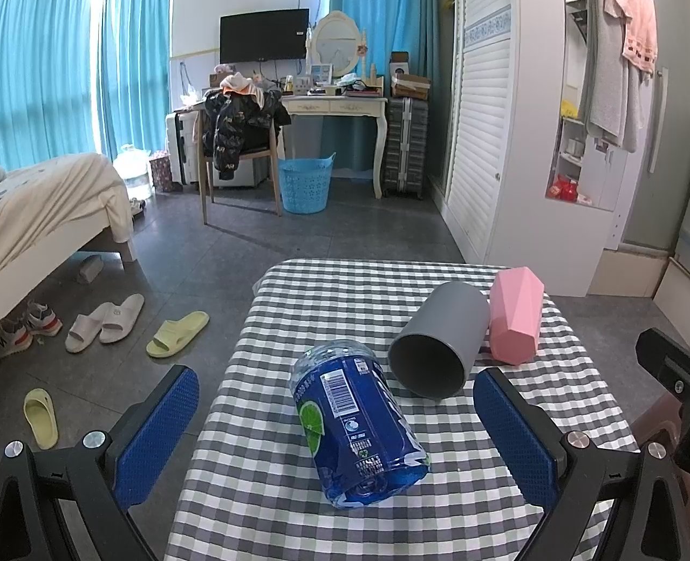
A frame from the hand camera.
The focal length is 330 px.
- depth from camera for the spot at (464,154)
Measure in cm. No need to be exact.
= 157
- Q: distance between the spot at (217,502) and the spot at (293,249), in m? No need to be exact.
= 1.44
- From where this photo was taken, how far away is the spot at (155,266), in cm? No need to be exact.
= 140
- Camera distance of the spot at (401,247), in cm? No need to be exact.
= 165
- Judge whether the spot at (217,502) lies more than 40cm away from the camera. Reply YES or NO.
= NO
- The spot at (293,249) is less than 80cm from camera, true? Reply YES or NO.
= NO
